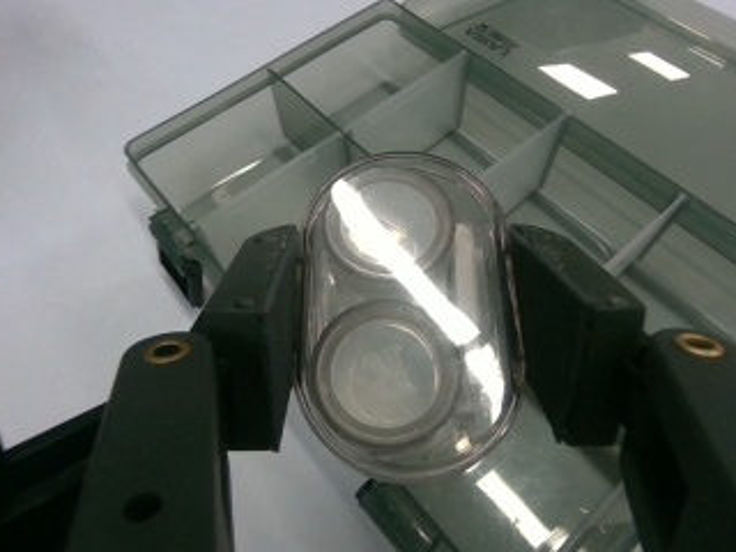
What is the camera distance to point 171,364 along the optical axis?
0.069 meters

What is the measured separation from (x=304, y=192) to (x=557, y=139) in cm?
9.6

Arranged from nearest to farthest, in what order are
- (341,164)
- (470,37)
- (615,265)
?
1. (615,265)
2. (341,164)
3. (470,37)

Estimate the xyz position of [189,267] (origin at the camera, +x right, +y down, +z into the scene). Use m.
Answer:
(-0.061, -0.003, 0.171)

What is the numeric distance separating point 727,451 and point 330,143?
0.149 metres

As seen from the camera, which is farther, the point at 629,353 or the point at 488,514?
the point at 488,514

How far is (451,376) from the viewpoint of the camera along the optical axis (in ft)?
0.290

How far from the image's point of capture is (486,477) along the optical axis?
15.9cm

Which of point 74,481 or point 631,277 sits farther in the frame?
point 631,277

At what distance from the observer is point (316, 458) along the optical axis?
164mm

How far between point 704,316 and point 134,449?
19.5 cm

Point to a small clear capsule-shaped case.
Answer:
[408, 316]

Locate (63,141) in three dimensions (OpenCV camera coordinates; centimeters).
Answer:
(-14.8, -6.5, 24.1)

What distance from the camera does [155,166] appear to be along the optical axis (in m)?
0.186

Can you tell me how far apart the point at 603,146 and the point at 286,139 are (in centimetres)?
13.3

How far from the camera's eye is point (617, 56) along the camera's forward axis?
252 millimetres

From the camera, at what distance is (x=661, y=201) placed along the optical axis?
0.168 meters

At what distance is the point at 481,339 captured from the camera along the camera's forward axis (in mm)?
91
